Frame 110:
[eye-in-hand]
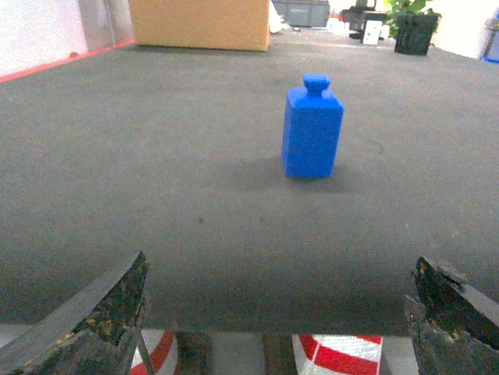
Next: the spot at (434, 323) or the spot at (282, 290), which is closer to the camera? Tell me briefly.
The spot at (434, 323) is in front.

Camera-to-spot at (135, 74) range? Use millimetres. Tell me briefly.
Approximately 693 millimetres.

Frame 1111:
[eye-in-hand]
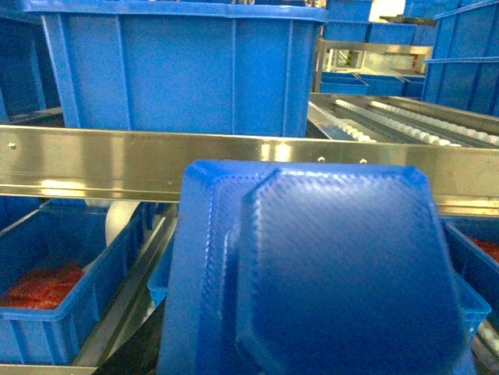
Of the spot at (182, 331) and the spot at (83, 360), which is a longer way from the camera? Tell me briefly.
The spot at (83, 360) is further away.

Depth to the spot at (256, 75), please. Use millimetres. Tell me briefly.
About 378 millimetres.

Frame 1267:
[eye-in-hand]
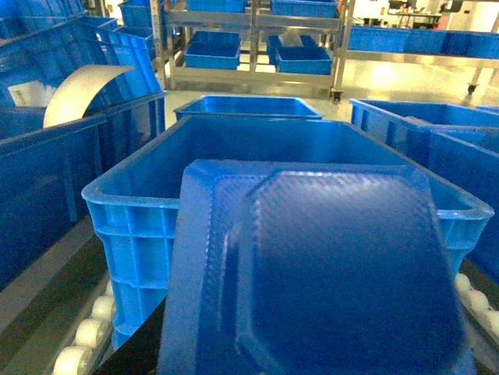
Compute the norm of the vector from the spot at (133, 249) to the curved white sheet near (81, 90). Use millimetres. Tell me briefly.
Around 427 millimetres.

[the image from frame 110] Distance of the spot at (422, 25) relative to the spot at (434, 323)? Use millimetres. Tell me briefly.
Close to 1380 millimetres.

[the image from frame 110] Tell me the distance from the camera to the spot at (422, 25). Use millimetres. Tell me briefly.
About 1158 millimetres.

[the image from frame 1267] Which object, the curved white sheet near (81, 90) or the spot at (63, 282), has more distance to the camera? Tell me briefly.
the curved white sheet near (81, 90)

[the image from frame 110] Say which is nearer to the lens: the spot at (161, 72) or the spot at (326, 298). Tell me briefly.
I'd say the spot at (326, 298).

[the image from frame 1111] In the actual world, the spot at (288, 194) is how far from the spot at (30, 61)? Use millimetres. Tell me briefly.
Roughly 614 millimetres in a straight line.

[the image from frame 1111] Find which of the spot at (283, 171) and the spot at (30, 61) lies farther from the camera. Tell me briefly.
The farther one is the spot at (30, 61).

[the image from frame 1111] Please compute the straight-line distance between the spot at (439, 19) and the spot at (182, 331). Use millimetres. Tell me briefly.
Somewhere around 1381 millimetres.

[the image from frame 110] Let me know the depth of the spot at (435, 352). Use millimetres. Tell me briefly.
Looks like 83 millimetres.

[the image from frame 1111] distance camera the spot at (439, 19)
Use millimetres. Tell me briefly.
Maybe 1096 millimetres.

